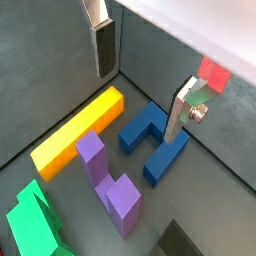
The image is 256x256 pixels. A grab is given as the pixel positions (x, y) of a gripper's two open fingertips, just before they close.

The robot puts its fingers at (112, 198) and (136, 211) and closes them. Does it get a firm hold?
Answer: No

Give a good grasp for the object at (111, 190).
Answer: [[100, 232], [144, 182]]

